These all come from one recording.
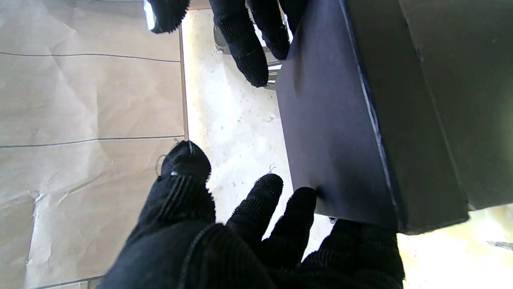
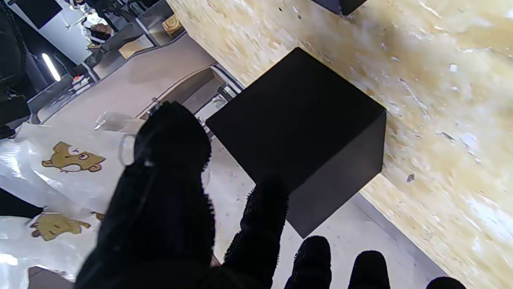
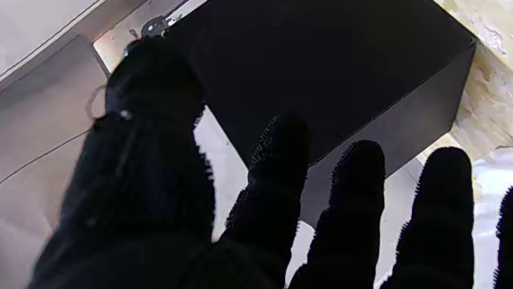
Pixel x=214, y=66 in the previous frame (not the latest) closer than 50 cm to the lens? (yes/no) No
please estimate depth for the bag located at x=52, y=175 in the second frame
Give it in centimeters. 26.7 cm
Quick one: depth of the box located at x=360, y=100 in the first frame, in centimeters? 10.1 cm
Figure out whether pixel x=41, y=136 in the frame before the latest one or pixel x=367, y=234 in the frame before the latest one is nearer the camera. Pixel x=41, y=136 in the frame before the latest one
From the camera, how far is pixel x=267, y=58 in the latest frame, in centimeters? 25.1 cm
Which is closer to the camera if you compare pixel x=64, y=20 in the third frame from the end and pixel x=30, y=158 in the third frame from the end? Pixel x=30, y=158 in the third frame from the end
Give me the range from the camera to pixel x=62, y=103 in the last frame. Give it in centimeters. 81.7 cm
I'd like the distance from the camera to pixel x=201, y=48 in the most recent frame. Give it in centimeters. 27.2 cm
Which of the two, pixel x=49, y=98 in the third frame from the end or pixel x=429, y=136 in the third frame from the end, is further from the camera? Pixel x=49, y=98 in the third frame from the end
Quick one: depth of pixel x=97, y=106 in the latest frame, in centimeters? 78.5 cm
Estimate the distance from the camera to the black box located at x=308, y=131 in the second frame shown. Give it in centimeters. 31.4 cm
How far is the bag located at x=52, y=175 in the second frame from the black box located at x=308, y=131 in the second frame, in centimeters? 23.5 cm
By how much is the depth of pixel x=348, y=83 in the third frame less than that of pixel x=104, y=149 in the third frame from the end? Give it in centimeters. 18.5 cm
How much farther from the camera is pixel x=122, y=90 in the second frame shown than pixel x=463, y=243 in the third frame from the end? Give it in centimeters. 80.0 cm
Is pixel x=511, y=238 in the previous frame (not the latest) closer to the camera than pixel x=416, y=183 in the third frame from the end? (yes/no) No
